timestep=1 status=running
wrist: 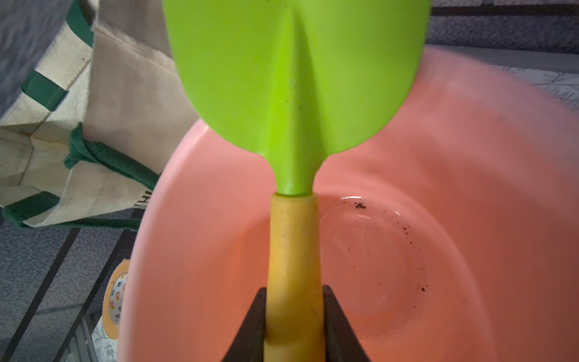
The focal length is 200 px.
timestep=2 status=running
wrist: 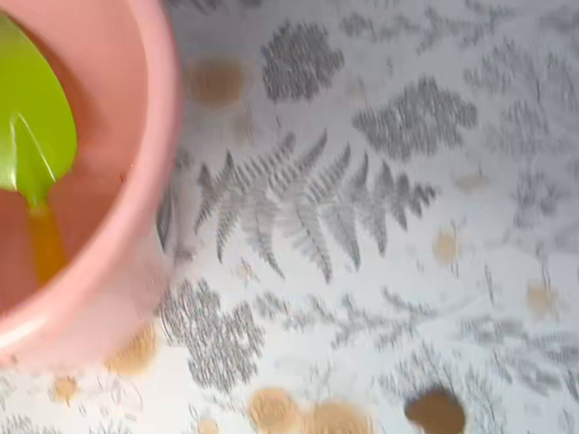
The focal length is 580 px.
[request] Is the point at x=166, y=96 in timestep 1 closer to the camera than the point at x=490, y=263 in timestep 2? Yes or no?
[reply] yes
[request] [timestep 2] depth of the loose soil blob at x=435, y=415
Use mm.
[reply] 375 mm
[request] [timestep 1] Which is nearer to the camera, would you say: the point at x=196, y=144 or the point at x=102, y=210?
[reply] the point at x=196, y=144
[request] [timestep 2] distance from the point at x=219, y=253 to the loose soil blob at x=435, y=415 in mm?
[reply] 161 mm
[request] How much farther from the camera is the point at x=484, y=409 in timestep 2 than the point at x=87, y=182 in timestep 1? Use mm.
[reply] 204 mm
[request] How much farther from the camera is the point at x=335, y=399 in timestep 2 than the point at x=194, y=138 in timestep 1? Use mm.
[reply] 248 mm
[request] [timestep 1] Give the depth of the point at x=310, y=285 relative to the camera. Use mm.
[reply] 74 mm
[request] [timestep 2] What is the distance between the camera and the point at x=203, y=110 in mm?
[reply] 447 mm
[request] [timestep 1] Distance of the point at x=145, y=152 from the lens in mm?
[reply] 190 mm
